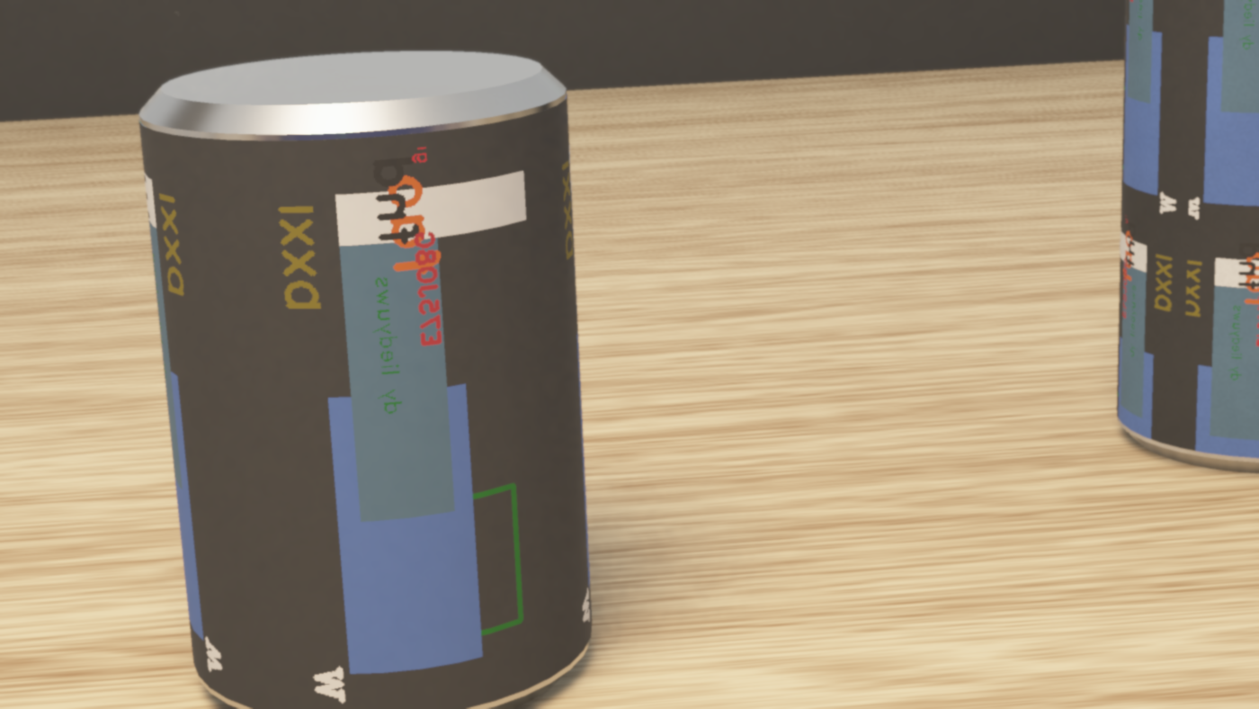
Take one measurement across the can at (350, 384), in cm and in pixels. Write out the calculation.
Real size ≈ 7.2 cm
Endpoints: (167, 393), (579, 374)
Apparent size = sqrt((579 - 167)^2 + (393 - 374)^2) = 412 px
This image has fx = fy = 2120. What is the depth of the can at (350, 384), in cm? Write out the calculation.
Depth = focal length * real size / apparent size = 2120 * 7.2 / 412 = 37.0 cm
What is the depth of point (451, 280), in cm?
34.7
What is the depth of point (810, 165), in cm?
88.0
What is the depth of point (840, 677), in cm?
38.4
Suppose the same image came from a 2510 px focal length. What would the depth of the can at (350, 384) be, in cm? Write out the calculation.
Depth = focal length * real size / apparent size = 2510 * 7.2 / 412 = 43.9 cm
